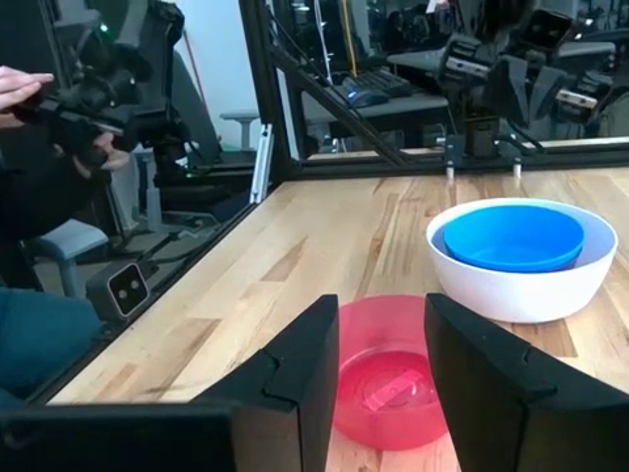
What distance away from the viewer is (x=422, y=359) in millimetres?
323

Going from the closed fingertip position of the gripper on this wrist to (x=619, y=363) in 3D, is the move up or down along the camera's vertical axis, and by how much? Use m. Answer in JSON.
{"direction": "down", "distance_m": 0.073}

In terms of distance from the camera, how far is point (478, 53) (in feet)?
1.518

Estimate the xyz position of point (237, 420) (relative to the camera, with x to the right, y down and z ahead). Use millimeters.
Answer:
(-6, 15, 36)

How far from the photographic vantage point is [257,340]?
384mm

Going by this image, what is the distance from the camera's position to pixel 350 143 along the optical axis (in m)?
0.853

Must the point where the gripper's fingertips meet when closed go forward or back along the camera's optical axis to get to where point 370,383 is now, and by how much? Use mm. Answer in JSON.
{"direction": "forward", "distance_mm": 203}

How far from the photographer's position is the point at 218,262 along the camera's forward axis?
21.27 inches

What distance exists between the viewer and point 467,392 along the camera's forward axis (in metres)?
0.077

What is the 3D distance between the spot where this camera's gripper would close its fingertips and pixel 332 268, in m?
0.377

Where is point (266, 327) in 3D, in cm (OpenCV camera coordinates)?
(-4.3, 8.4, 39.9)

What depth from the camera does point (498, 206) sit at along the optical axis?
42.6 cm

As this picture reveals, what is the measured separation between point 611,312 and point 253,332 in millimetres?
311

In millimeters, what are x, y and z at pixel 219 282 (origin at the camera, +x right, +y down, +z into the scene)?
(-107, 53, 493)

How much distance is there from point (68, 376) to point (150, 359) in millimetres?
66

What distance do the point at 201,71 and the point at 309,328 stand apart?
376.7 centimetres

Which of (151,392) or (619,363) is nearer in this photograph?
(619,363)

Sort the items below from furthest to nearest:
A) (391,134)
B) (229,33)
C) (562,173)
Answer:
(229,33) → (391,134) → (562,173)

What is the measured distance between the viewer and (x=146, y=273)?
473 mm

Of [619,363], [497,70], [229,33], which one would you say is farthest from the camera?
[229,33]

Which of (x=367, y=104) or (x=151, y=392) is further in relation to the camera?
(x=367, y=104)

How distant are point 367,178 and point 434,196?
162 millimetres

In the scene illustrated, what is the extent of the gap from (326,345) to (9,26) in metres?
2.349

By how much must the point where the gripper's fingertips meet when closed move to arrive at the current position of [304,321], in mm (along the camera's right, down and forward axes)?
(-20, -2, -21)

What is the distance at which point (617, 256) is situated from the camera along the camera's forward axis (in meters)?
0.417

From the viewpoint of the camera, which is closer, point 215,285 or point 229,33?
point 215,285

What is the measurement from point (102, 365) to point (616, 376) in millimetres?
409
